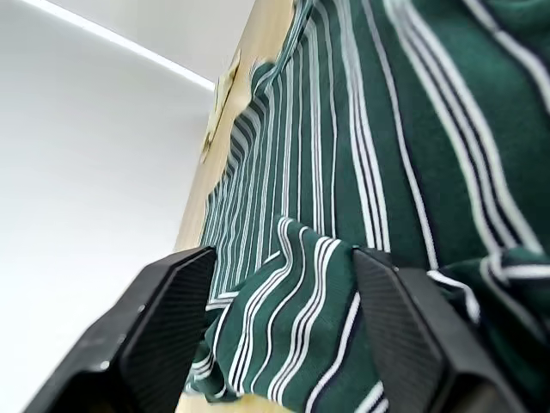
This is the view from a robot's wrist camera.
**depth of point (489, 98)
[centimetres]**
8.1cm

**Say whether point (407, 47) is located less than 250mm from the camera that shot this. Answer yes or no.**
yes

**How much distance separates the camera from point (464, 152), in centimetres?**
8.3cm

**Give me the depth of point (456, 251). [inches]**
3.1in

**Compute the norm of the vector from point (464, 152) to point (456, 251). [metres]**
0.032m

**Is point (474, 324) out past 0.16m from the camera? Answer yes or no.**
no

